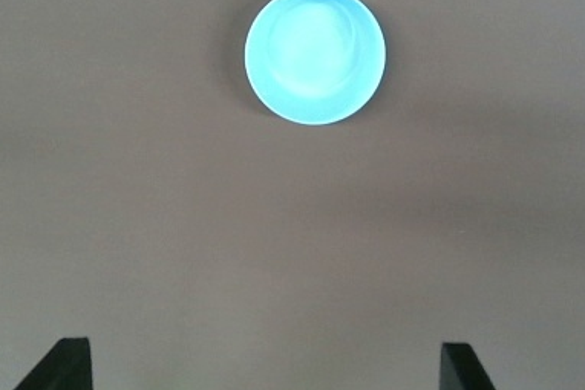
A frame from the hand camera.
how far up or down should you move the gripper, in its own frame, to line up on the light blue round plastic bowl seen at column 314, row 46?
10.0 cm up
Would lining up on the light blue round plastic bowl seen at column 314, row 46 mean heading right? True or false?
True
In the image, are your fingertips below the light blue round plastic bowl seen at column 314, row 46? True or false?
True
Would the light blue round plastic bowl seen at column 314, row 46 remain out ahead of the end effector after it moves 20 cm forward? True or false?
True
